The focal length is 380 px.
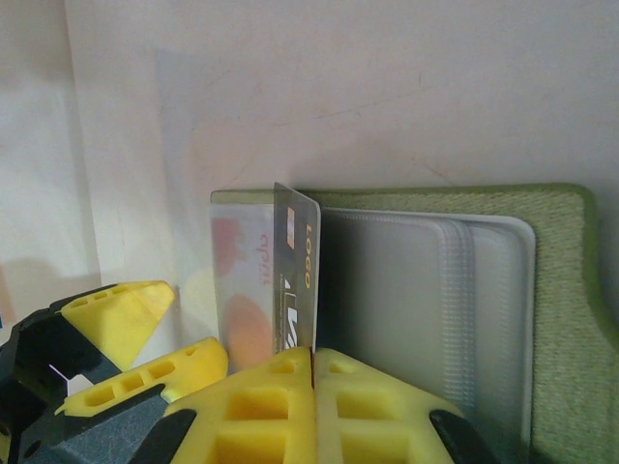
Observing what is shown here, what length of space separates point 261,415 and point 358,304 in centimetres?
4.4

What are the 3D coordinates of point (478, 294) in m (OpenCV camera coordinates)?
(0.037, 0.013, 0.081)

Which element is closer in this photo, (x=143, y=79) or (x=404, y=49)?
(x=404, y=49)

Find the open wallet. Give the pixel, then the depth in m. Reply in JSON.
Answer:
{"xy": [571, 290], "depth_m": 0.067}

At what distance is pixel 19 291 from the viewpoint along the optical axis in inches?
21.28

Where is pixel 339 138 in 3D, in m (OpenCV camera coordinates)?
(0.009, -0.027, 0.111)

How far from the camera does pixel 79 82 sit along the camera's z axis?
1.606ft

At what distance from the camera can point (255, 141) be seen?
5.88 inches

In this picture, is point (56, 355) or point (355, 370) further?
point (56, 355)

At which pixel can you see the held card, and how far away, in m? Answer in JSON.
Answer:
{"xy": [293, 280], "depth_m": 0.121}

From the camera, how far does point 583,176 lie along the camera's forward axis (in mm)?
64

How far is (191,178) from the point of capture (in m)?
0.210

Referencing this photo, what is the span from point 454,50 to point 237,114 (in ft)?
0.328

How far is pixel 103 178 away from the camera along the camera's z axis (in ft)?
1.432

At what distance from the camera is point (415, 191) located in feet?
0.298

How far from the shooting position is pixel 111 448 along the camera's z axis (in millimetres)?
132

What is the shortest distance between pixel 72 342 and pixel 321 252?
18.9 cm

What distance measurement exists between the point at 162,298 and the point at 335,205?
7.04 inches

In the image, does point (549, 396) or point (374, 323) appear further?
point (374, 323)
